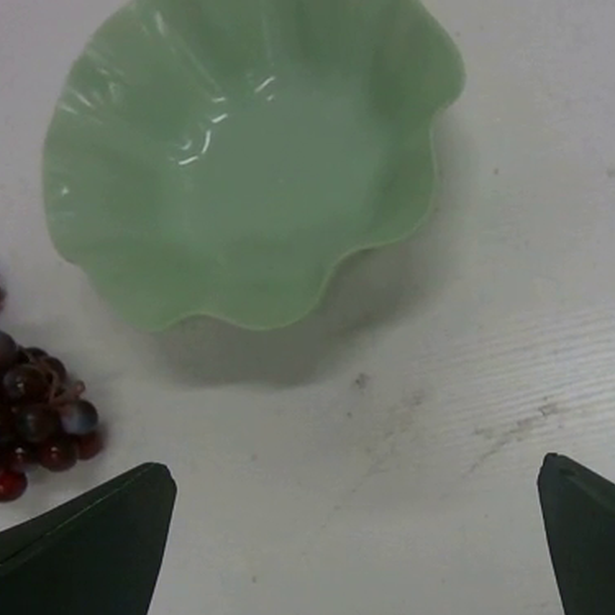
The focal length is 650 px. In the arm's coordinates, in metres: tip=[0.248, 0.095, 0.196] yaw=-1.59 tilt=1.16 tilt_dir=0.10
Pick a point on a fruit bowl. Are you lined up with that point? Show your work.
Fruit bowl: at (238, 141)
Going straight down, the gripper lands at: (464, 527)
Gap right in the image ≈ -0.125 m
Gap up in the image ≈ 0.234 m
Image right, in the arm's axes = (cos(yaw), sin(yaw)) = (cos(-1.59), sin(-1.59)) = (-0.019, -1.000)
Image up, in the arm's axes = (-sin(yaw), cos(yaw)) = (1.000, -0.019)
Move = gap right × image right + gap up × image up = -0.125 × (-0.019, -1.000) + 0.234 × (1.000, -0.019) = (0.236, 0.121) m
New position = tip + move = (0.248, 0.095) + (0.236, 0.121) = (0.484, 0.216) m
Distance to move = √(0.236² + 0.121²) = 0.265 m
Lined up (within 0.02 m)? 0.265 ≥ 0.02, so no
